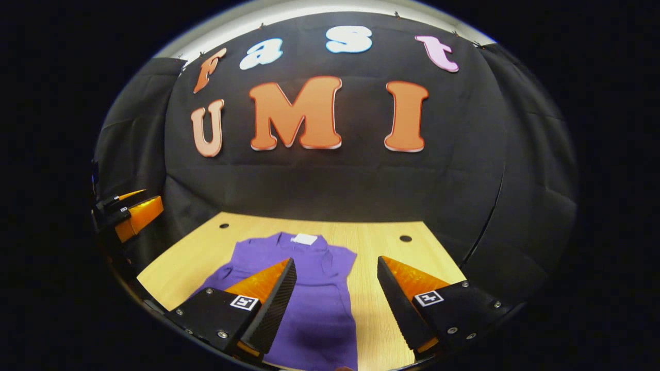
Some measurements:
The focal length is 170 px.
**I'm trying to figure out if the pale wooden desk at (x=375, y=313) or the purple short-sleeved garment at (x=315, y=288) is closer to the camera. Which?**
pale wooden desk

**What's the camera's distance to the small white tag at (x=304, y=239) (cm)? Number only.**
60.5

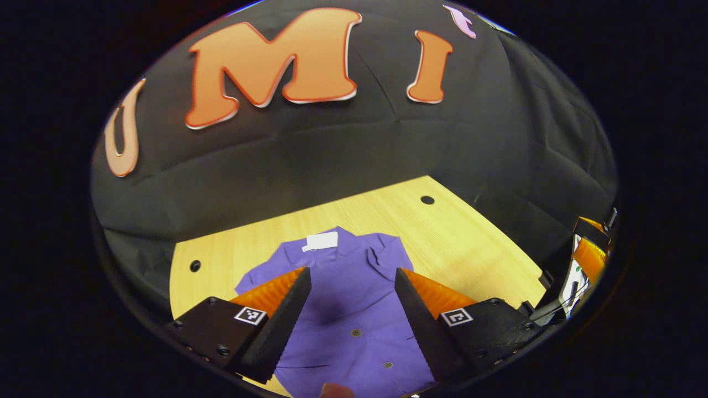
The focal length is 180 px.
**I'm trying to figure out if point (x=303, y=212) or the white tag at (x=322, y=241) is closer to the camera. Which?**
white tag at (x=322, y=241)

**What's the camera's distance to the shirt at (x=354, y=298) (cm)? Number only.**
34.9

